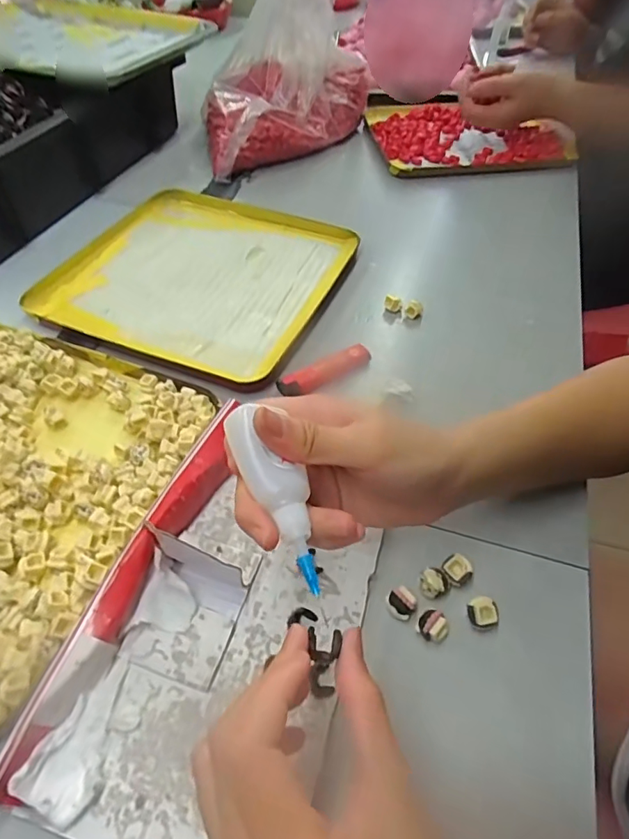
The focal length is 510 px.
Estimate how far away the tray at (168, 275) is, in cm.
48.2
